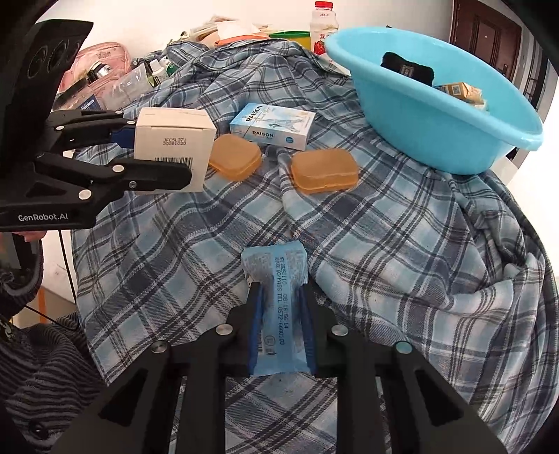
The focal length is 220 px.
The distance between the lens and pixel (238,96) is 23.0 cm.
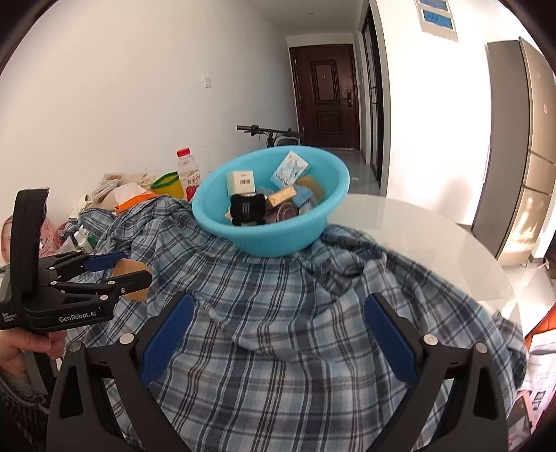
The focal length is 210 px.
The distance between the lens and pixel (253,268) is 39.0 cm.
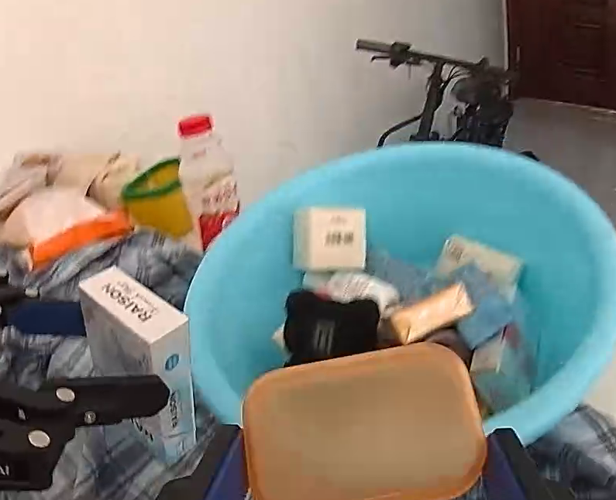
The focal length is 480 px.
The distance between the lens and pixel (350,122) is 173.7 cm.
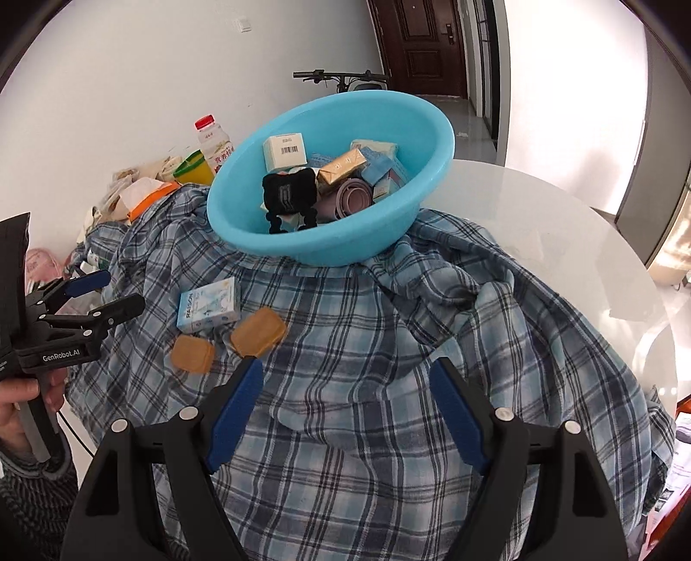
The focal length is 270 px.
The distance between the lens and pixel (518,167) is 122.6 cm.
